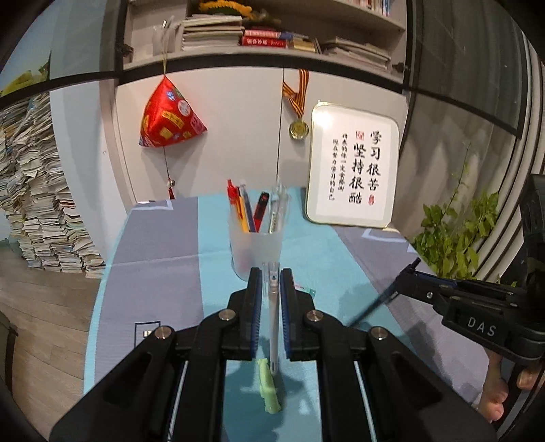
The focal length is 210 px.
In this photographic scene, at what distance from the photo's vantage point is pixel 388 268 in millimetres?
318

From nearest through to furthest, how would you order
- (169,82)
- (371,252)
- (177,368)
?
1. (177,368)
2. (371,252)
3. (169,82)

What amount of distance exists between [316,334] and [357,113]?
416mm

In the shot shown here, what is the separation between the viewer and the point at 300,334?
0.230 feet

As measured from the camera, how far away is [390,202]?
1.280 feet

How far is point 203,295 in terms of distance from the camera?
265mm

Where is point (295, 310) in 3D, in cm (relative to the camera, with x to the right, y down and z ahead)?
(0.9, 3.7, 8.3)

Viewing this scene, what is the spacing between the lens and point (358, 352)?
0.062 meters

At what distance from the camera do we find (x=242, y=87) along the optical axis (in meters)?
0.506

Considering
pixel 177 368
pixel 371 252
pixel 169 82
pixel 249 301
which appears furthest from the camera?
pixel 169 82

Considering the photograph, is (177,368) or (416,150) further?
(416,150)

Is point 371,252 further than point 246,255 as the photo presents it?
Yes

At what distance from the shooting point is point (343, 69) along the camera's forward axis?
53.3cm

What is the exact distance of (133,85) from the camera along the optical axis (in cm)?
40.6

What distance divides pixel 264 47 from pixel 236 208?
0.534 meters

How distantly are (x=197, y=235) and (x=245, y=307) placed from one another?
306 millimetres

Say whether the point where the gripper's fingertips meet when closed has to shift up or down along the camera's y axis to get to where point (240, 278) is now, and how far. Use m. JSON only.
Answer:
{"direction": "down", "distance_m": 0.048}

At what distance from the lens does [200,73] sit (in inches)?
17.77

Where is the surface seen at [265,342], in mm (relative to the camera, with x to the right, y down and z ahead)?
(-9, 144, 220)

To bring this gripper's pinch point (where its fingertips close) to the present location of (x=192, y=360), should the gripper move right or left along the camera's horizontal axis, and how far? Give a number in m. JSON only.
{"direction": "left", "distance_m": 0.026}

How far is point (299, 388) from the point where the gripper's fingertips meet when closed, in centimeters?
15.4

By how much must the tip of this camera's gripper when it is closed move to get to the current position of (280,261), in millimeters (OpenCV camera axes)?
(11, 28, 195)

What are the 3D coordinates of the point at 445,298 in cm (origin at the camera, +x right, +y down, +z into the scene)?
(10.8, 4.8, 9.2)

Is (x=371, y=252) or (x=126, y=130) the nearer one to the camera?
(x=371, y=252)

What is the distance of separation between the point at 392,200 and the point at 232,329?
0.423 m

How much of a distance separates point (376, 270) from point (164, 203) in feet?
1.513

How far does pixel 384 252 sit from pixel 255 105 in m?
0.519
